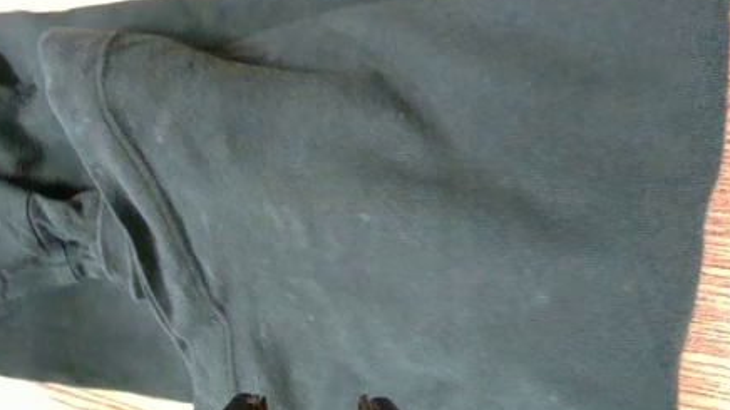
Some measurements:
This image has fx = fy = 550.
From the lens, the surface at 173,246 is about 0.19 meters away.
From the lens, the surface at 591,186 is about 0.15 meters away.
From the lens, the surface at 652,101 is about 0.14 meters away.
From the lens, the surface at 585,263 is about 0.15 meters away.
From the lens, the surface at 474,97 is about 0.15 meters away.
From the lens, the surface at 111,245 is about 0.21 meters away.
